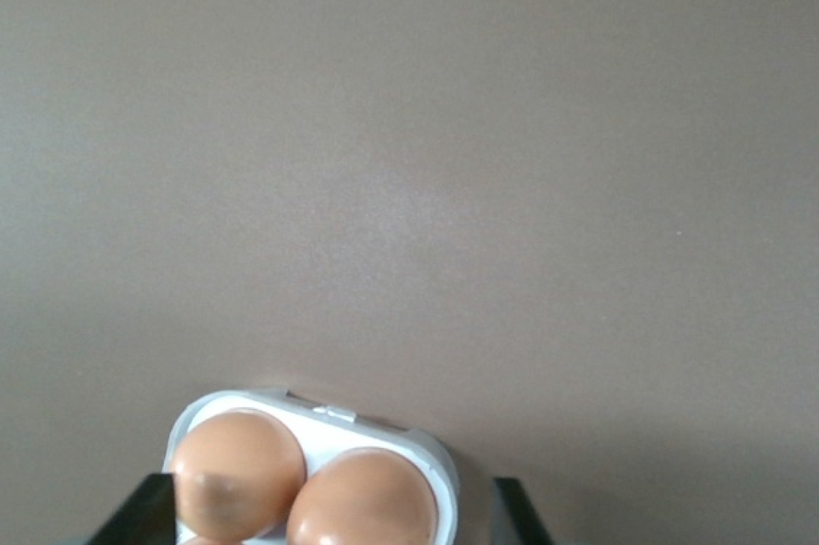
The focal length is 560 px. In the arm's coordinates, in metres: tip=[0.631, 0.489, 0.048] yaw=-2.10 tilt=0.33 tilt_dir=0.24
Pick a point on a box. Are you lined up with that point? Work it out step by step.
Box: pixel (329, 434)
Where the gripper would land: (339, 491)
Offset right in the picture ≈ -0.010 m
Offset up in the picture ≈ 0.013 m
Picture right, in the arm's axes = (cos(yaw), sin(yaw)) = (cos(-2.10), sin(-2.10)) = (-0.505, -0.863)
Picture up, in the arm's axes = (-sin(yaw), cos(yaw)) = (0.863, -0.505)
Move = offset right × picture right + offset up × picture up = -0.010 × (-0.505, -0.863) + 0.013 × (0.863, -0.505) = (0.016, 0.002) m
Target = tip + move = (0.631, 0.489) + (0.016, 0.002) = (0.647, 0.491) m
Distance to move = √(0.016² + 0.002²) = 0.016 m
Lined up (within 0.02 m)? 0.016 < 0.02, so yes
